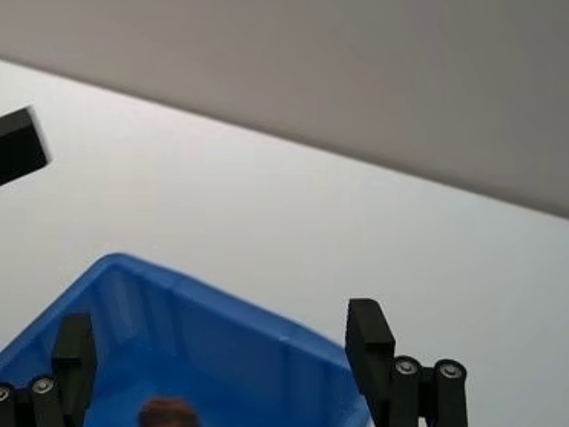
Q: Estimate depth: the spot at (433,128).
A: The spot at (433,128) sits about 20.3 inches away.
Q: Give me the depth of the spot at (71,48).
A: About 26.4 inches from the camera.
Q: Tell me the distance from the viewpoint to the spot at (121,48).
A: Depth: 25.0 inches.
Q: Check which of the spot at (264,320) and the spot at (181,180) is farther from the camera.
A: The spot at (181,180), by depth.
